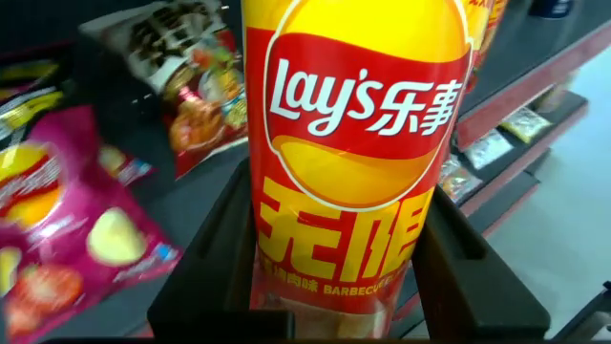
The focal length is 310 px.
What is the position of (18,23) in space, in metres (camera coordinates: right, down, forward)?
(-0.317, -0.168, 0.337)

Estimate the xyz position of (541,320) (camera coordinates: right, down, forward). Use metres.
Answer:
(0.055, 0.034, 0.073)

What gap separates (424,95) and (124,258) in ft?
0.977

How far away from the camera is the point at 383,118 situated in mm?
76

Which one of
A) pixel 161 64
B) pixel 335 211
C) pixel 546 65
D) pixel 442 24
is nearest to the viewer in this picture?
pixel 442 24

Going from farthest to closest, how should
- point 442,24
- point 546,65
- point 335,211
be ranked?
point 546,65 > point 335,211 > point 442,24

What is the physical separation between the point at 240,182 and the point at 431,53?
0.080 meters

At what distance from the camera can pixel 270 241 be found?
102mm

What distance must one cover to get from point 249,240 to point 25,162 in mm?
270

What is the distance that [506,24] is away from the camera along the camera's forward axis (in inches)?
21.98

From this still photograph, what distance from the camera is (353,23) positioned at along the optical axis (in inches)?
2.66

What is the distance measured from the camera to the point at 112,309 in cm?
29.0

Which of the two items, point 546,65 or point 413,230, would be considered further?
point 546,65

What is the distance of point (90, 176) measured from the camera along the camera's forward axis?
0.273 meters

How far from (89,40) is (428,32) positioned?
0.450 m

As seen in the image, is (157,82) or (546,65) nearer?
(157,82)

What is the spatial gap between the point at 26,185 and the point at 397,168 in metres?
0.312

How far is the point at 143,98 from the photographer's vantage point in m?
0.435

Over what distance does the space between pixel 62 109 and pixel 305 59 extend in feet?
1.005

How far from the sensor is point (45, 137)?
0.263m

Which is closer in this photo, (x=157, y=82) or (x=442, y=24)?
(x=442, y=24)

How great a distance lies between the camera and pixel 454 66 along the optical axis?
7.3cm

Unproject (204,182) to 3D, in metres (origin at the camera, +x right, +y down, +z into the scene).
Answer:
(-0.127, 0.007, 0.379)
